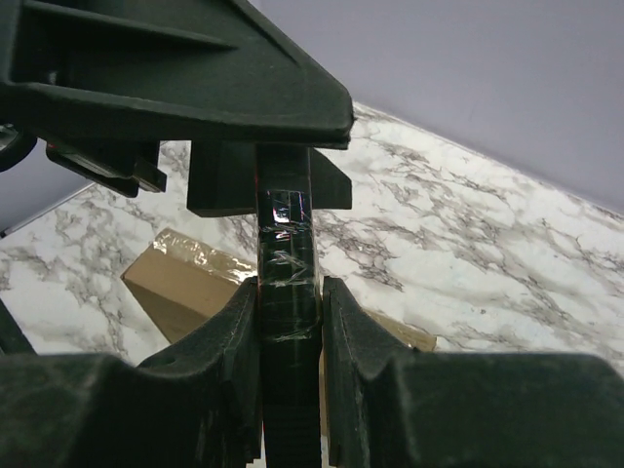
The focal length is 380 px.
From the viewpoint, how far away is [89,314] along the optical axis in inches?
20.40

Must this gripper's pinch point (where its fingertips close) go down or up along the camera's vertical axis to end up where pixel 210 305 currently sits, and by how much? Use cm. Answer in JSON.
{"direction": "down", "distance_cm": 3.7}

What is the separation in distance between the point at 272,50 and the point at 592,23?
1.874ft

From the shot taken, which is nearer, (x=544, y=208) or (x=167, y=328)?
(x=167, y=328)

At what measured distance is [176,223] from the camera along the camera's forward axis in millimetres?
618

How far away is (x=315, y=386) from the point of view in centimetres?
11.0

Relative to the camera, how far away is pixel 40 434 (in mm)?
30

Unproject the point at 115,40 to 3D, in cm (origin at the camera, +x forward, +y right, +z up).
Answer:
(9.5, -5.0, 5.0)

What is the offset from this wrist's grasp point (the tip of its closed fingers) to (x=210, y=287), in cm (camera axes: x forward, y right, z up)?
(16.8, -8.1, -2.2)

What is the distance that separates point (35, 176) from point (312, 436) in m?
0.757

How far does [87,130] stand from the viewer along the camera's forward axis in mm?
95

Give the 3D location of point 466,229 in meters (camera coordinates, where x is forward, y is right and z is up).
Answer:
(0.579, 0.230, 0.011)

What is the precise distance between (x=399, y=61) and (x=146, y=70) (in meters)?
0.695

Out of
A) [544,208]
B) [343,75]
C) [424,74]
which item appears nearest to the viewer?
[544,208]

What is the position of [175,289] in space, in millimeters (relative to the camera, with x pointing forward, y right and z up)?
(319, -116, -44)

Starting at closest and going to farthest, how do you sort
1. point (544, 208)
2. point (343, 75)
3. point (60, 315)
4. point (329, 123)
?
1. point (329, 123)
2. point (60, 315)
3. point (544, 208)
4. point (343, 75)

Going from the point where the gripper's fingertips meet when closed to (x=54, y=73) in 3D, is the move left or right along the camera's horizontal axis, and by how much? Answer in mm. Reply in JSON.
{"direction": "left", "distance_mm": 60}

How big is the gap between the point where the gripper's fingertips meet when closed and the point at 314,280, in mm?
38

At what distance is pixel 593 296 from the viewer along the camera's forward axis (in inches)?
19.51

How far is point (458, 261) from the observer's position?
541 mm

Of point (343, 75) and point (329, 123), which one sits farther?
point (343, 75)

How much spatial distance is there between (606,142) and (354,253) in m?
0.401

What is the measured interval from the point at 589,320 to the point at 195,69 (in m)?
0.553

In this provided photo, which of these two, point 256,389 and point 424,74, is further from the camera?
point 424,74

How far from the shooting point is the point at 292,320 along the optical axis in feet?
0.360

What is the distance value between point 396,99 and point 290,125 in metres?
0.727

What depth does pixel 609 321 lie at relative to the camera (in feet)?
1.550
